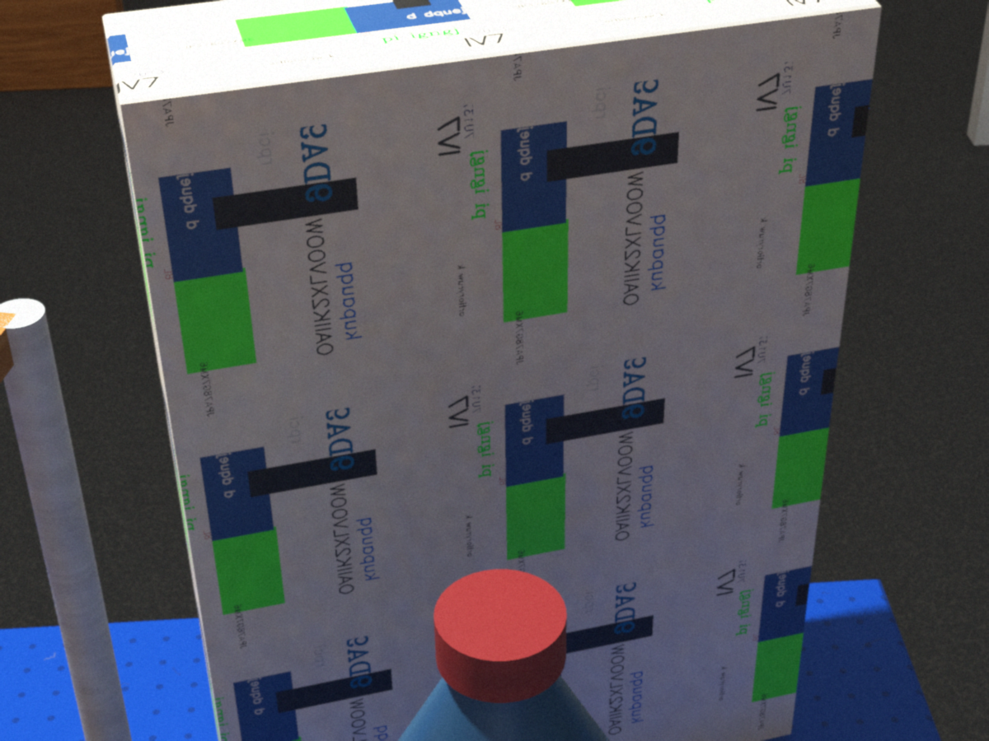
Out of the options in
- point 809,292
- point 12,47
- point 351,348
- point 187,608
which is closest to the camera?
point 351,348

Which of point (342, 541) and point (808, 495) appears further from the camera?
point (808, 495)

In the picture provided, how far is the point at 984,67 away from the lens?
2.458 metres

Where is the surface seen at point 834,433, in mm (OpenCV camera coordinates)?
(396, 74, 1944)

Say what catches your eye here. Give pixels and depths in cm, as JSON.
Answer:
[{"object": "box", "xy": [498, 336], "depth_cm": 47.8}]

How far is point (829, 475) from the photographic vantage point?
1.880 metres

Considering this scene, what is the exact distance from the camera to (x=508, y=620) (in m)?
0.375

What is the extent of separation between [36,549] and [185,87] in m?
1.468

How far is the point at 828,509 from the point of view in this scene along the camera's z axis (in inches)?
72.10

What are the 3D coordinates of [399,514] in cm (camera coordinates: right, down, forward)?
(-2.9, 4.4, 50.5)

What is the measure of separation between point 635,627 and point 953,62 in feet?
7.868

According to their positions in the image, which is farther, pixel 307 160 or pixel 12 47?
pixel 12 47

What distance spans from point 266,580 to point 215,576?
0.052ft

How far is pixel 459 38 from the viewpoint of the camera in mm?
436

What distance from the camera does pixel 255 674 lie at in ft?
1.727

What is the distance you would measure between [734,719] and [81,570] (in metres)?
0.280

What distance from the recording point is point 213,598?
0.504 m

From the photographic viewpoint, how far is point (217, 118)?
16.45 inches
